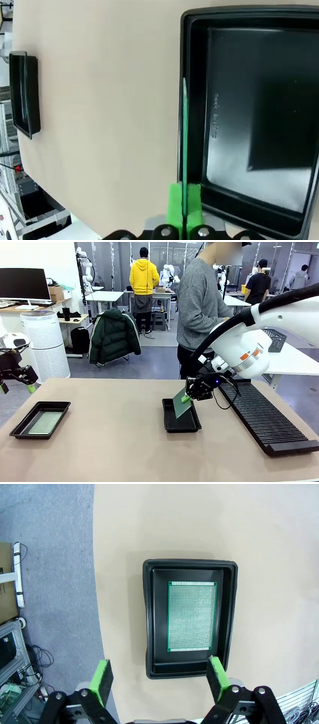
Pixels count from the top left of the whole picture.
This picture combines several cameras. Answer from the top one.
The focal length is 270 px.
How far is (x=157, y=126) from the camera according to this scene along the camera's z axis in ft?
1.050

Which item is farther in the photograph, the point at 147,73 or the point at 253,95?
the point at 147,73

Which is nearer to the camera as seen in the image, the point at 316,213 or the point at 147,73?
the point at 316,213

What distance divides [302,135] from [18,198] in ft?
9.301

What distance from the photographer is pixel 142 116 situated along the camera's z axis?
0.335 meters

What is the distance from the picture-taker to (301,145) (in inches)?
8.08

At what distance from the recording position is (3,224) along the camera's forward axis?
1.775 metres

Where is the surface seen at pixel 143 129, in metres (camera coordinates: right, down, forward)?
(-0.019, 0.012, 0.337)

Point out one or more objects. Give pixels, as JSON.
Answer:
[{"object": "board", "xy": [185, 135]}]

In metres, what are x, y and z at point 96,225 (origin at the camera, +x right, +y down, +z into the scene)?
(-0.121, 0.199, 0.474)

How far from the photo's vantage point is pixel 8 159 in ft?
5.055

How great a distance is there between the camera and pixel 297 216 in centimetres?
21.2

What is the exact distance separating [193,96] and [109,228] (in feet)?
1.026

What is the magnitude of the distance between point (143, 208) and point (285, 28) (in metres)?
0.291

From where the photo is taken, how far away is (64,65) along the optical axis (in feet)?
1.478

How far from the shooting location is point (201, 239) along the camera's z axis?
9.5 cm

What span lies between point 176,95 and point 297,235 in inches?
7.38

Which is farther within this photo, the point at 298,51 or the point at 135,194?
the point at 135,194
